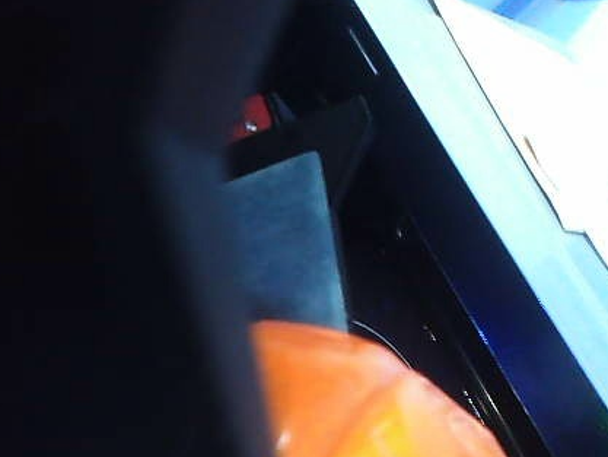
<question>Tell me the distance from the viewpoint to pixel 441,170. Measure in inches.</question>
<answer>The distance between the camera and pixel 441,170 comes out to 9.3 in.</answer>
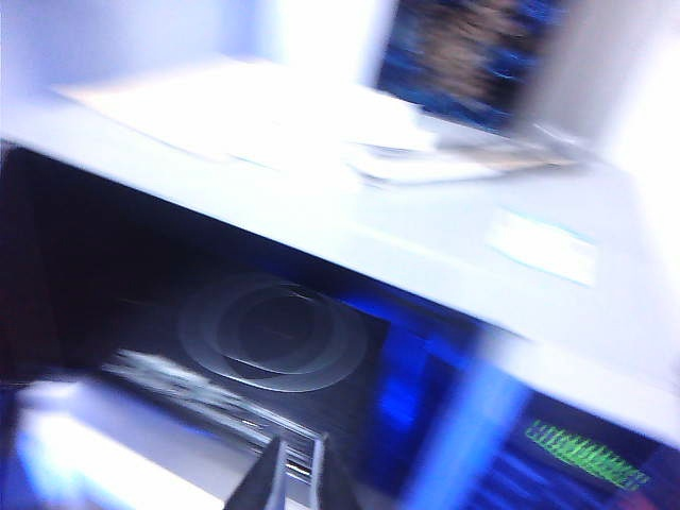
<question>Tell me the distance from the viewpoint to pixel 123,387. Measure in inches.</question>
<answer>The distance between the camera and pixel 123,387 comes out to 16.7 in.</answer>
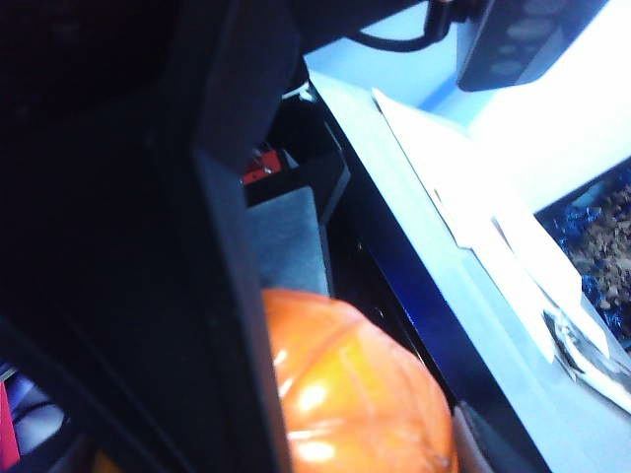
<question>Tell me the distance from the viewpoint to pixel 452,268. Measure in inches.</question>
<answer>The distance between the camera and pixel 452,268 comes out to 10.5 in.</answer>
